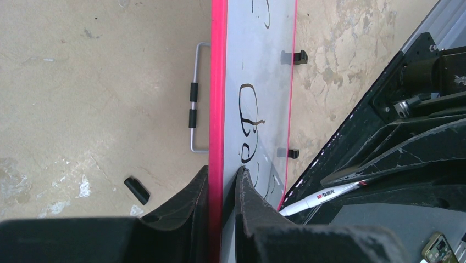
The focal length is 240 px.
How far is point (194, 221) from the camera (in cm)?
7.6
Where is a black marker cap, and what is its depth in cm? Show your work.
Pixel: (137, 189)
Opposite edges: (128, 178), (148, 200)
Span in pixels = sqrt((148 - 128)^2 + (200 - 178)^2) = 30 px
Physical span: about 4.1 cm
Depth = focal length * physical span / span in pixels = 240 * 4.1 / 30 = 32.8 cm
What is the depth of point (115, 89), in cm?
29.4
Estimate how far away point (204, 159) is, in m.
0.34
